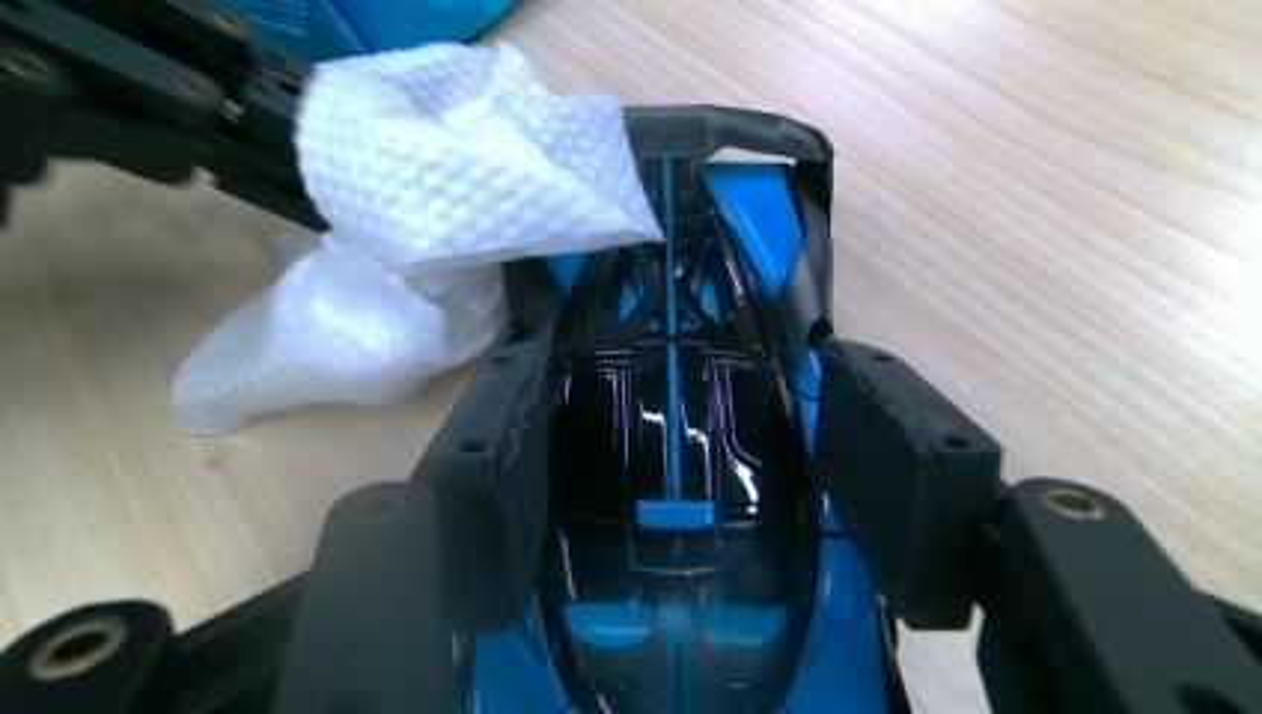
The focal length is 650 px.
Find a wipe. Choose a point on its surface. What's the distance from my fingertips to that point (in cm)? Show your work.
Where the fingertips would meet: pixel (681, 393), depth ≈ 11.2 cm
Wipe: pixel (465, 168), depth ≈ 10.3 cm
Ahead = object depth − fingertip depth = 10.3 − 11.2 = -0.9 cm
Right of the fingertips ≈ -3.5 cm
Down from the fingertips ≈ -3.7 cm
Straight-line distance = √(ahead² + right² + down²) = √((-0.9)² + (-3.5)² + (-3.7)²) = 5.2 cm
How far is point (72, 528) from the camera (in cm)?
13.1
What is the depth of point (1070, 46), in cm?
19.2
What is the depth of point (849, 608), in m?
0.083
